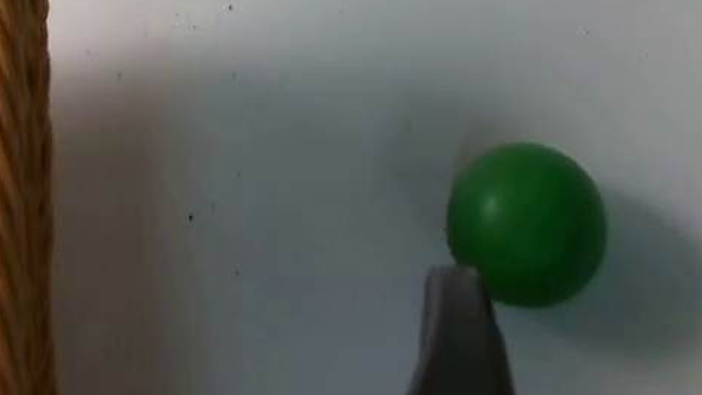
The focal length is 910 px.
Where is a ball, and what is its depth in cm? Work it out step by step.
Position in the image: (525, 209)
Opposite edges: (526, 143), (526, 306)
Span in the image = 306 - 143 = 163 px
Physical span ~ 4.5 cm
Distance = focal length * physical span / span in the image = 910 * 4.5 / 163 = 25.1 cm
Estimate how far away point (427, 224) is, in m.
0.29
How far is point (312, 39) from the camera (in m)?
0.31
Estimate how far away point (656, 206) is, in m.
0.27
